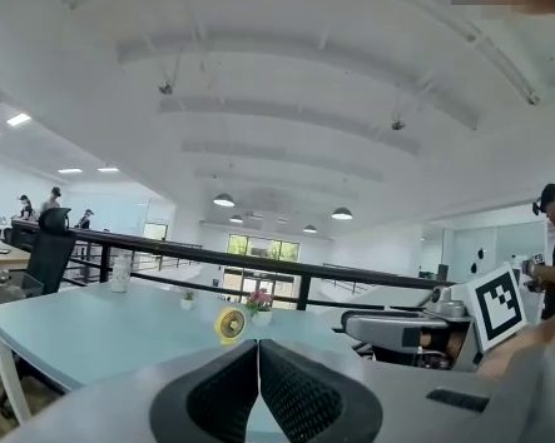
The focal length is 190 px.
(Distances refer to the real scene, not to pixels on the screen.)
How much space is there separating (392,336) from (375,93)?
353.5 centimetres

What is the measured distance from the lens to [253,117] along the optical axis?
3.48 meters

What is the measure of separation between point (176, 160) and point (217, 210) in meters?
2.75

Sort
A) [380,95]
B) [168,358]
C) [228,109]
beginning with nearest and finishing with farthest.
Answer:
1. [168,358]
2. [380,95]
3. [228,109]

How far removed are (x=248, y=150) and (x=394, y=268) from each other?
14.815 ft

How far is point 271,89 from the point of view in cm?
289.0

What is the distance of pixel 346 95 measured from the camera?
2.82 m

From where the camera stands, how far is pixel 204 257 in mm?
1053

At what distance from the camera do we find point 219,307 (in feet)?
2.66

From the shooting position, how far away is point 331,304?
3.758 feet

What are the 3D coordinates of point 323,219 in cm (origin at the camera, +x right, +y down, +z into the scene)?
(166.9, -8.3, 684.3)

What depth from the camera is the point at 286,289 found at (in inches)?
264.89

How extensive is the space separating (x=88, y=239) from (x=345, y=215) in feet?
15.40

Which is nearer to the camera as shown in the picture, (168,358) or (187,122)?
(168,358)

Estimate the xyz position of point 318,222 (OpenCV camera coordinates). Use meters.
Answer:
(1.488, 0.009, 6.846)

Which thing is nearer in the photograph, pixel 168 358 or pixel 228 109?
pixel 168 358

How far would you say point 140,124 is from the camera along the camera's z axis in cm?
269.0

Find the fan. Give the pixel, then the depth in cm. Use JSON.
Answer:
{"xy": [232, 327], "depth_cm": 40.0}
